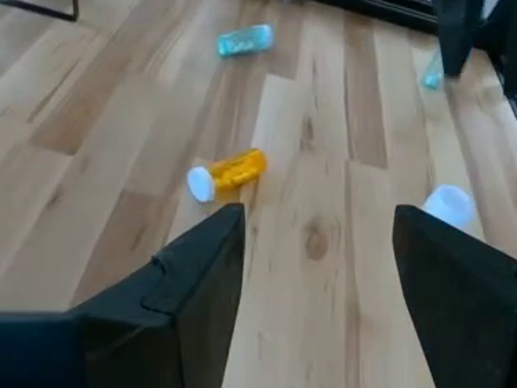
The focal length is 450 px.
Q1. Is `depth(the white cap at pixel column 199, row 180) - depth(the blue bottle at pixel column 248, row 40)` negative or positive?
[A] negative [B] positive
A1. A

Q2. If the camera faces along -z, as in OpenGL, which would have the smaller z coordinate, the white cap at pixel column 199, row 180 or the blue bottle at pixel column 248, row 40?
[A] the blue bottle [B] the white cap
A2. A

Q3. Reading the photo as a north-up map, which of the white cap at pixel column 199, row 180 or the blue bottle at pixel column 248, row 40 would you reach first when walking in from its northern edge?
[A] the blue bottle [B] the white cap
A3. A

